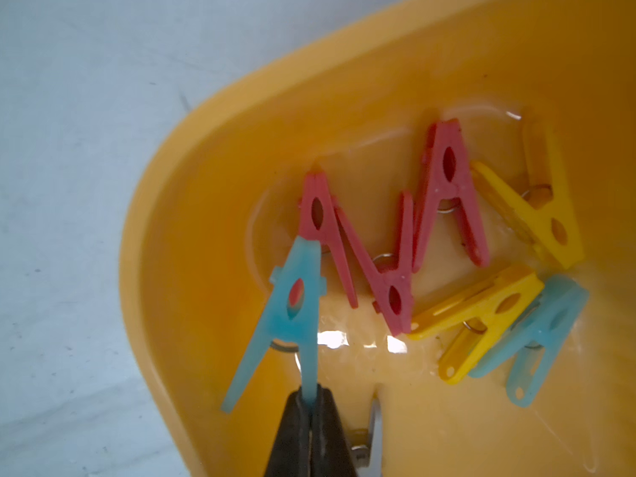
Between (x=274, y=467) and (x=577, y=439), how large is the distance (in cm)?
17.1

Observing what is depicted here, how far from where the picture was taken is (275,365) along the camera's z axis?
0.438 ft

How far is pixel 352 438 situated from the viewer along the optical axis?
0.480ft

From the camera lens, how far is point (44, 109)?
12.0 cm

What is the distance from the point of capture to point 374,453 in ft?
0.466

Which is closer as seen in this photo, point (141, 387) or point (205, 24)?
point (205, 24)

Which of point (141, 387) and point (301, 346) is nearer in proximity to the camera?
point (301, 346)

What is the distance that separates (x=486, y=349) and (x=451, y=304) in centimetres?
2.5

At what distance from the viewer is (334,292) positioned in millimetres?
133

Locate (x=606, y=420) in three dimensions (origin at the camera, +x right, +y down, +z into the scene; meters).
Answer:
(0.141, 0.083, 0.141)

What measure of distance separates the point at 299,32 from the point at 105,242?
121 mm

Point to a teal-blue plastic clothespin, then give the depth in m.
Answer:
(294, 310), 0.095 m

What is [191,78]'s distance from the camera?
11.6 cm

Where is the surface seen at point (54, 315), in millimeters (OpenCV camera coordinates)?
(-132, 36, 139)

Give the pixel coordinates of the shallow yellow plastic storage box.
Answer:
[135, 276]

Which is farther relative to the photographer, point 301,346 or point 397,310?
point 397,310

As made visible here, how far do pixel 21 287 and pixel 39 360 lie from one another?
0.038 meters

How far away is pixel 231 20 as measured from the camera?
4.40 inches

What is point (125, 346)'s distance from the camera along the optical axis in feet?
0.463
